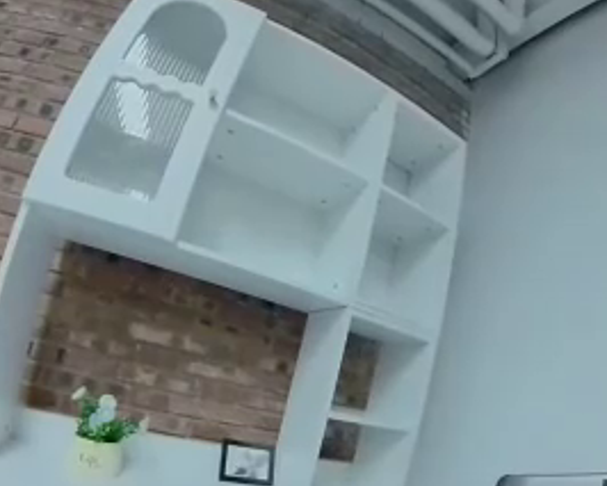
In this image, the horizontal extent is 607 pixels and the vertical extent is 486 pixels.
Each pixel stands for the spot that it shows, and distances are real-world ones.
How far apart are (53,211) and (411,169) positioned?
1.108 metres

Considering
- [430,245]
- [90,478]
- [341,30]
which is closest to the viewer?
[90,478]

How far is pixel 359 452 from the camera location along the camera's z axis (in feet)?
2.949

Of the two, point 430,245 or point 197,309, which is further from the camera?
point 430,245

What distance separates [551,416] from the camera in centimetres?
74.4

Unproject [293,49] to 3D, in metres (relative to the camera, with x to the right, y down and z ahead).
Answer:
(-0.028, -0.532, 0.935)

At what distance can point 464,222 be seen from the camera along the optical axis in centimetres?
139.3

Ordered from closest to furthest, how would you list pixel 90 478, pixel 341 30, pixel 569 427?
pixel 90 478 < pixel 569 427 < pixel 341 30

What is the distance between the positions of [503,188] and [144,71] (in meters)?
1.250

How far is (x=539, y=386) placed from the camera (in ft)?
2.684

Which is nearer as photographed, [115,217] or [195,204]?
[115,217]

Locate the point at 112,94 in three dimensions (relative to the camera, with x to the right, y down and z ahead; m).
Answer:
(-0.383, -0.321, 0.671)

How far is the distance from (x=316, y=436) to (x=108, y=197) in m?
0.661

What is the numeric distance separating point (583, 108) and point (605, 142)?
0.658 feet

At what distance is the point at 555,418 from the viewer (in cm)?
72.9

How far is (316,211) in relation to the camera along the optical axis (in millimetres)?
1076

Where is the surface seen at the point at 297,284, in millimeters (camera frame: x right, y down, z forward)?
(-13, 87, 741)

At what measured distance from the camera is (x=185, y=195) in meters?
0.671

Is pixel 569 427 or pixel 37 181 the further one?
pixel 569 427

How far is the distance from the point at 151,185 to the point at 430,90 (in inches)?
55.21

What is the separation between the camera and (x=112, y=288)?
0.855 m

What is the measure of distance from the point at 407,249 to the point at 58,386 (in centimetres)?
110.5

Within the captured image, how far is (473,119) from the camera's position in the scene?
160.6cm
